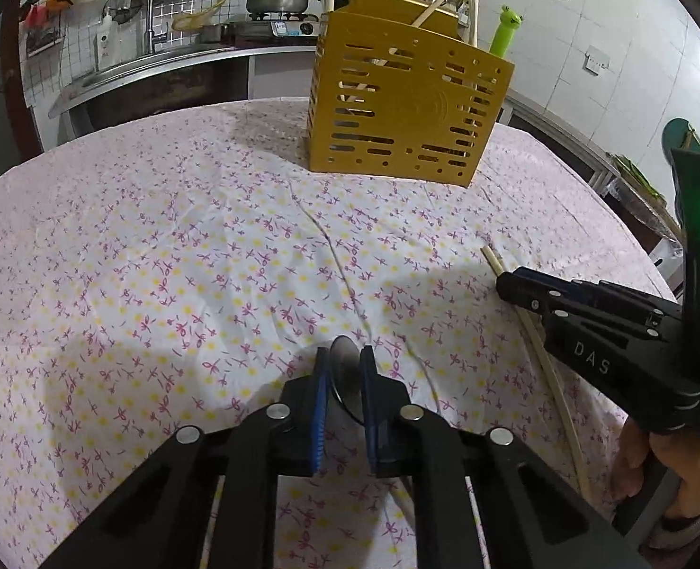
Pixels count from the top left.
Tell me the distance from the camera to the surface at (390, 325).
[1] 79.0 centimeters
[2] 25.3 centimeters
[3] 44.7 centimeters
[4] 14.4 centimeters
4
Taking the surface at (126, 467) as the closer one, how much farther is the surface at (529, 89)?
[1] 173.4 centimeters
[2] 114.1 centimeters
2
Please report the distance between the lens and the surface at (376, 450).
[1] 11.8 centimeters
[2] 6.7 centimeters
2
